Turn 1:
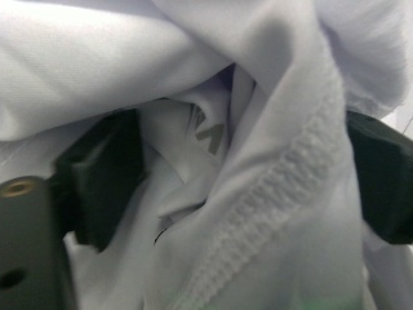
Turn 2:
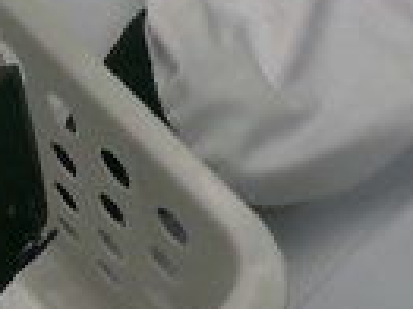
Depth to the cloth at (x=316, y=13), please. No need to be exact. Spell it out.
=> One hundred ninety-two millimetres.
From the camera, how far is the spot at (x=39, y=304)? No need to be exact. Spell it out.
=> One hundred eighty-four millimetres.
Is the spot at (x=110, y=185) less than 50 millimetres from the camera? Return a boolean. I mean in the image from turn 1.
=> False
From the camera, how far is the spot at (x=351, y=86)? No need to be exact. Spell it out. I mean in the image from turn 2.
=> One hundred eighty-seven millimetres.
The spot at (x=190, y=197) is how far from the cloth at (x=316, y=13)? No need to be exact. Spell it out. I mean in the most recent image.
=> Ninety-eight millimetres.
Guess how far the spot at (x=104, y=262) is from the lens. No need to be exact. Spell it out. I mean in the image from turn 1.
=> Ninety-one millimetres.
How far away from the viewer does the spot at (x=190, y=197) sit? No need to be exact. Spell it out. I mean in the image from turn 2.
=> One hundred twelve millimetres.
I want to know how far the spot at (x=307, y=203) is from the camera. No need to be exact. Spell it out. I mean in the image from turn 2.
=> Two hundred seven millimetres.
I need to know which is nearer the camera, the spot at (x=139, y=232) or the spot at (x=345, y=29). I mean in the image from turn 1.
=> The spot at (x=345, y=29).
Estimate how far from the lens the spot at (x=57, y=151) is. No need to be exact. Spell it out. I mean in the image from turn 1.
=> Eighty-four millimetres.
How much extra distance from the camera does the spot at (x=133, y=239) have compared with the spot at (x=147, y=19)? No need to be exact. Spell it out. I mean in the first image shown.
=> Thirty-seven millimetres.
